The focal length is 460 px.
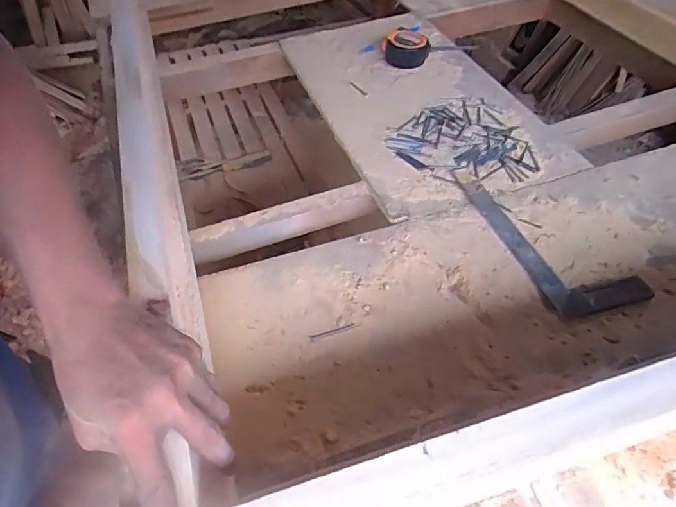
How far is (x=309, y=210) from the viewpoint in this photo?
0.621 m

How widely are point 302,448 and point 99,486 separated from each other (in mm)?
396

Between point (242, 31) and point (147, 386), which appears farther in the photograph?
point (242, 31)

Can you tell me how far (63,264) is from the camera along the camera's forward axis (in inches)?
11.42

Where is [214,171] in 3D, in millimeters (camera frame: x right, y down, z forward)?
(-320, -211, 1145)

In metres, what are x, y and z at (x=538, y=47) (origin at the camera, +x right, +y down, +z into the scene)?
(0.923, -0.959, 2.222)

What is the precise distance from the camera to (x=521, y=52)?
233.9 cm

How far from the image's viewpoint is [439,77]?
814 mm

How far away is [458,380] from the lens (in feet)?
1.466

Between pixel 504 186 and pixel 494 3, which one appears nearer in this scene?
pixel 504 186

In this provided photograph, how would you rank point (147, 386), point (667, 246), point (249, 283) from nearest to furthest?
point (147, 386) → point (249, 283) → point (667, 246)

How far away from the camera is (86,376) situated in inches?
10.44

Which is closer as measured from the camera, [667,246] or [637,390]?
[637,390]

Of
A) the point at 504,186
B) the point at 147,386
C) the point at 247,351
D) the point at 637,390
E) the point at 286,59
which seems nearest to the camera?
the point at 147,386

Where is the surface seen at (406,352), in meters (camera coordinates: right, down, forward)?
(0.067, 0.098, 0.461)

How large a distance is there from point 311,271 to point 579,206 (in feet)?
1.160

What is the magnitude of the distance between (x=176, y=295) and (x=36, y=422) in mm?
172

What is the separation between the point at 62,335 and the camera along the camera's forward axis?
276mm

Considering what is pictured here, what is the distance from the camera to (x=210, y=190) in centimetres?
109.5

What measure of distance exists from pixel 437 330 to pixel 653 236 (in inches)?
11.95

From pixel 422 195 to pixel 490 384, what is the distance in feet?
0.880

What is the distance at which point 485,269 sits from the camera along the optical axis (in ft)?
1.751

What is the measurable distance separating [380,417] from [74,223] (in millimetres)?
306
